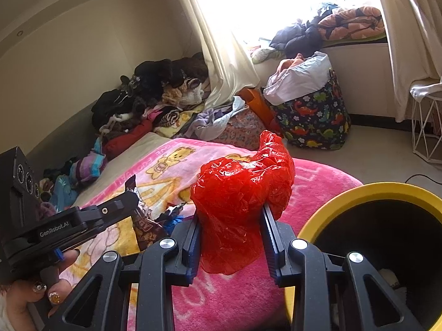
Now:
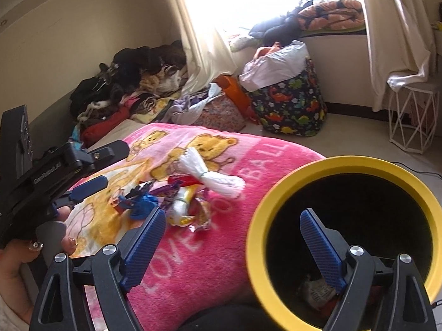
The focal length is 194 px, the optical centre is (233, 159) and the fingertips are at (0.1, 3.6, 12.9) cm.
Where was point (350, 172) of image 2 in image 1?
[384, 198]
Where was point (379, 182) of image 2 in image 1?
[409, 208]
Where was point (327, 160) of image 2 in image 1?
[362, 188]
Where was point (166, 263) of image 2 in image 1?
[198, 291]
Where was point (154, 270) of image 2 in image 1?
[186, 298]
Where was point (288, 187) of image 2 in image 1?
[326, 216]
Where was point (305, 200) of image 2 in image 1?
[339, 228]
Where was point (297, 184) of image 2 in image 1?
[334, 213]
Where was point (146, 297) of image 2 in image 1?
[178, 323]
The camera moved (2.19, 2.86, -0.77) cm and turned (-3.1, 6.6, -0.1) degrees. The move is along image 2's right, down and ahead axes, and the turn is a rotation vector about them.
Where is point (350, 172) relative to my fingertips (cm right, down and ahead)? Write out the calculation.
Same point in image 1: (384, 198)
Lens distortion: too large to triangulate
Estimated depth ≈ 26.7 cm
Right of the camera ≈ 18.7 cm
Down from the camera ≈ 1.9 cm
From the fingertips = (right, down, depth) - fingertips = (18.7, 1.9, 26.7) - (0.1, 3.6, 12.9) = (18.6, -1.7, 13.8) cm
Between the fingers? no
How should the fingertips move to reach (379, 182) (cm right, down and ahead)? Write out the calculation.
Same point in image 1: (409, 208)
Lens distortion: too large to triangulate
Estimated depth ≈ 24.0 cm
Right of the camera ≈ 23.1 cm
Down from the camera ≈ 3.6 cm
From the fingertips = (right, down, depth) - fingertips = (23.1, 3.6, 24.0) - (0.1, 3.6, 12.9) = (23.0, 0.0, 11.1) cm
Between the fingers? no
